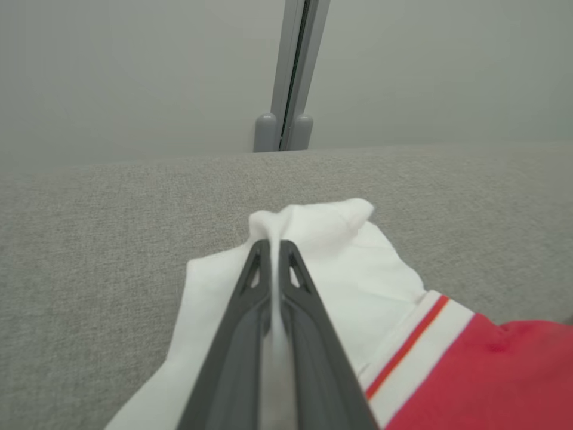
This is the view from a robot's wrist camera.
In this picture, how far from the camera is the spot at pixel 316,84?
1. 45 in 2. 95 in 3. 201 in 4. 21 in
4
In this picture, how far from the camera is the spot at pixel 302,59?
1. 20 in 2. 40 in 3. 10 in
1
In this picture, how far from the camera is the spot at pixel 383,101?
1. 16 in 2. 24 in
2
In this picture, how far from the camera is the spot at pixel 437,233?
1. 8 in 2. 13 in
1
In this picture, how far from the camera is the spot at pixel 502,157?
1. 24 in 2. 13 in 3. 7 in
2
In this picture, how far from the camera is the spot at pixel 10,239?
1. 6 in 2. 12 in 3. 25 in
1
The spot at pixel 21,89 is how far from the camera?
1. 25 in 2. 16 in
2
